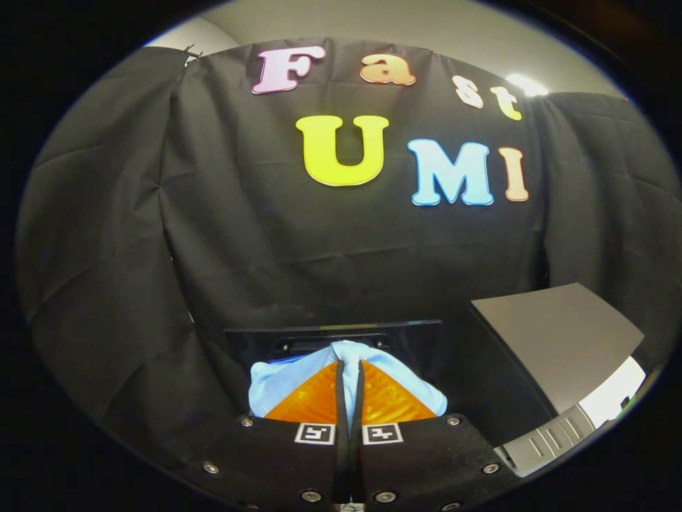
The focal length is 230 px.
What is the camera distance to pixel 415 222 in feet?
2.590

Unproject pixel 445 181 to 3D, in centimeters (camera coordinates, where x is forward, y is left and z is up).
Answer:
(75.5, -37.7, 31.8)

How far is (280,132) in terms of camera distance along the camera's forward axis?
0.644 meters

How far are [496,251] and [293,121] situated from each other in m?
0.991

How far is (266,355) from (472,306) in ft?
1.293

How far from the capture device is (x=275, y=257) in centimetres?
76.2

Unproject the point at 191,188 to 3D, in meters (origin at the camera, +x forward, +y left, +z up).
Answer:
(0.600, 0.477, 0.249)

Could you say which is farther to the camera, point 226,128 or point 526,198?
point 526,198

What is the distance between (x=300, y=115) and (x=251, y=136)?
0.591ft

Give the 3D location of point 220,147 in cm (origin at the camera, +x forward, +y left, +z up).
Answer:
(60.0, 39.3, 40.3)

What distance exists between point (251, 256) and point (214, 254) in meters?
0.130

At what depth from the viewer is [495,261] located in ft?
2.839

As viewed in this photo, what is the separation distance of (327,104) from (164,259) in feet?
2.584

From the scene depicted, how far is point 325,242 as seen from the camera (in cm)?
77.7

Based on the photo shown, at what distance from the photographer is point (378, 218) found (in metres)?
0.775

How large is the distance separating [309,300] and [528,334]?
698 mm

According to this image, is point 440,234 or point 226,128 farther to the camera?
point 440,234

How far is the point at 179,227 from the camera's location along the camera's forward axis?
2.016 ft

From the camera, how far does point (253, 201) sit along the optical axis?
69.8cm

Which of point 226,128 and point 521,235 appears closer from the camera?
point 226,128

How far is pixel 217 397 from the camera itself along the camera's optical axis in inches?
24.77
